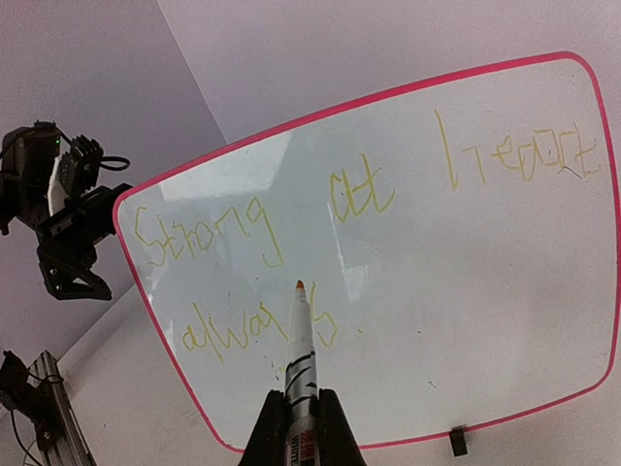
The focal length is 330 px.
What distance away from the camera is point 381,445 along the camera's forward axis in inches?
10.79

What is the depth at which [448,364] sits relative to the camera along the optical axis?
238mm

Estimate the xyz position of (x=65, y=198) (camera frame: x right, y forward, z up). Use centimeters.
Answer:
(-24.8, 28.7, 3.7)

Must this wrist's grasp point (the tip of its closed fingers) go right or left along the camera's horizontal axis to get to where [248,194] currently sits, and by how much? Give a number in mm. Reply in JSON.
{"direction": "left", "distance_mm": 42}

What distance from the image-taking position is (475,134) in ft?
0.64

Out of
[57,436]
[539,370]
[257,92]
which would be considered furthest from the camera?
[257,92]

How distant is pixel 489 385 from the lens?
0.23 m

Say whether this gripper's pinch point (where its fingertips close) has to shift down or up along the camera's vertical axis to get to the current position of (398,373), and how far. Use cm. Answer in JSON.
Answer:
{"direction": "down", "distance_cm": 6.2}

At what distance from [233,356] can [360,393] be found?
116 millimetres

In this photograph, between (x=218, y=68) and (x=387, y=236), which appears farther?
(x=218, y=68)

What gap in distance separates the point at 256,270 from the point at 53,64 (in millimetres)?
758

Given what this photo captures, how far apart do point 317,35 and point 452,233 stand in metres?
0.50

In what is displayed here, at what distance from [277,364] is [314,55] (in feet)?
1.81

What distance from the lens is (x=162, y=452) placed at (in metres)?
0.36

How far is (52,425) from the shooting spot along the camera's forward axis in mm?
430

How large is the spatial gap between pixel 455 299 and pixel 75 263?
31.4 cm

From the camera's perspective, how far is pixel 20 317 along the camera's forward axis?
1.855 ft

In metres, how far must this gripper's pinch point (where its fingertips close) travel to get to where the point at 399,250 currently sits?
0.15

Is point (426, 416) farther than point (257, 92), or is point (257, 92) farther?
point (257, 92)

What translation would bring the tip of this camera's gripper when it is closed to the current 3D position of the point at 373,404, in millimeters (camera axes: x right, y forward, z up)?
(59, 169, -98)

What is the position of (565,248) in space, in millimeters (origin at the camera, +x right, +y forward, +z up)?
(194, 195, -10)

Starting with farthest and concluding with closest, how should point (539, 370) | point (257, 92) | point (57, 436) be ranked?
1. point (257, 92)
2. point (57, 436)
3. point (539, 370)

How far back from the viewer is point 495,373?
9.10 inches

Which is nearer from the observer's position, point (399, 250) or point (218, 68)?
point (399, 250)

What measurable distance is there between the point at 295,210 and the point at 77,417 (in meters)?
0.59

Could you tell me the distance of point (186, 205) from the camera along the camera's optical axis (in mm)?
252

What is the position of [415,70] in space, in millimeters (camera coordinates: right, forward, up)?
(184, 483, 268)
